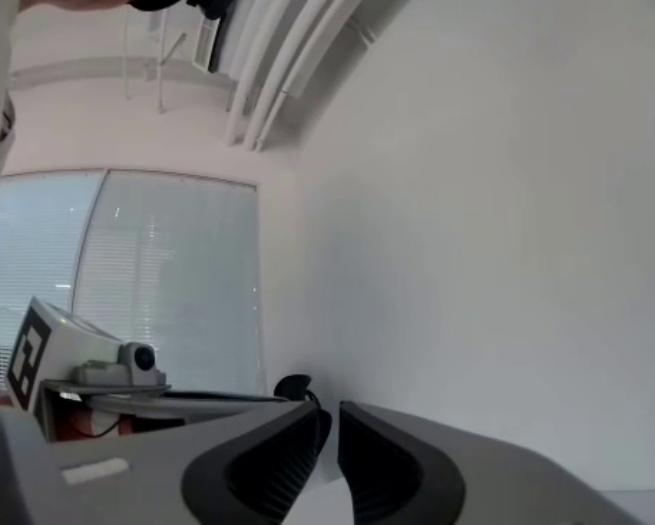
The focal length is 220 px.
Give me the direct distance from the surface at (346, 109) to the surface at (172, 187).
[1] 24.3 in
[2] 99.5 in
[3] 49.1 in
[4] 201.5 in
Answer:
3
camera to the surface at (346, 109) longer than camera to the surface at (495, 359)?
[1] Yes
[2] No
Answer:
1
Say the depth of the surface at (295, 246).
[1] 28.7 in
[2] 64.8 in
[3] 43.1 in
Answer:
2
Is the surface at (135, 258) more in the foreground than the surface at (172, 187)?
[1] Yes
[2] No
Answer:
1
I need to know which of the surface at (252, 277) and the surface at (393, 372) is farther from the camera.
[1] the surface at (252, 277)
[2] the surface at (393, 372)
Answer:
1
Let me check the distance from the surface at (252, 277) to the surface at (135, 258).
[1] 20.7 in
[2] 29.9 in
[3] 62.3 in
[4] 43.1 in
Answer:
2
